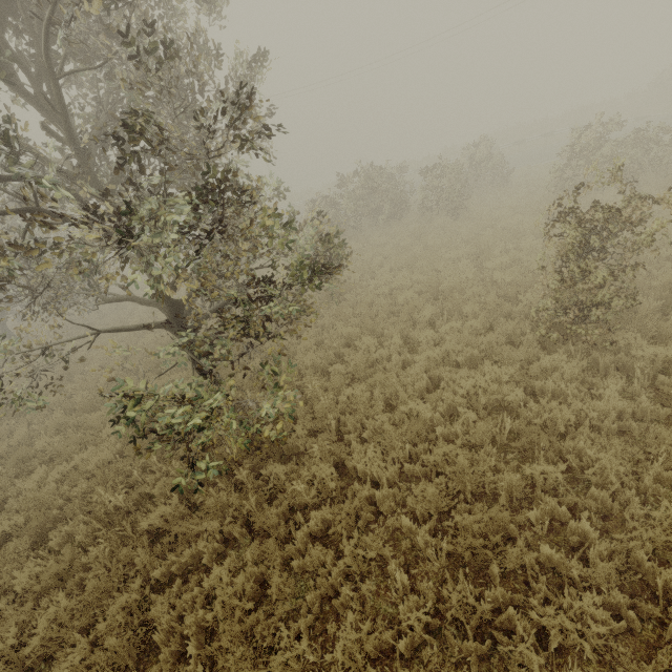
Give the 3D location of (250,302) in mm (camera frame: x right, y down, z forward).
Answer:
(-1321, -511, 5188)

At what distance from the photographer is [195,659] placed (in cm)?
407

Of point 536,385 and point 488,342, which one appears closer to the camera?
point 536,385

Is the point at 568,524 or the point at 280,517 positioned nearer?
the point at 568,524

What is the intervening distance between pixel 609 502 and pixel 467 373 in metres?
3.07

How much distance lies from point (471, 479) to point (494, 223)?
12.7 metres

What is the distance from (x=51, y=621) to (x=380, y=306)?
9507mm

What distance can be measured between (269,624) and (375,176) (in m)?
19.2

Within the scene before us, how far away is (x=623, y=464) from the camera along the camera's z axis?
4.23 m

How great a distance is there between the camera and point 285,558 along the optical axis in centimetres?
486

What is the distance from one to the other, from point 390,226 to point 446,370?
511 inches

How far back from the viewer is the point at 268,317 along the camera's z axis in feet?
19.0

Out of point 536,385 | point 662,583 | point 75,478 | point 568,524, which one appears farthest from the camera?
point 75,478

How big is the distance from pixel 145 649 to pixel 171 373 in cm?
810

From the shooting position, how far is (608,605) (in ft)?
11.3

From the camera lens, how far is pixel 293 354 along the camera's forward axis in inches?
389

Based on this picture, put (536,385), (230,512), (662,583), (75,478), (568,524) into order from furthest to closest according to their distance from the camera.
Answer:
(75,478)
(536,385)
(230,512)
(568,524)
(662,583)

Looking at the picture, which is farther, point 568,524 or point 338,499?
point 338,499

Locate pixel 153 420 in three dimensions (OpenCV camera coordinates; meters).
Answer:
(-2.89, 1.34, 5.32)

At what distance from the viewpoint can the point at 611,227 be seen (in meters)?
5.49

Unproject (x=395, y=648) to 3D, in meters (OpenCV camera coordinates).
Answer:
(0.63, 3.30, 3.55)

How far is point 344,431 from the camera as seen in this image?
659cm

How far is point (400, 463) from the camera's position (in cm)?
579
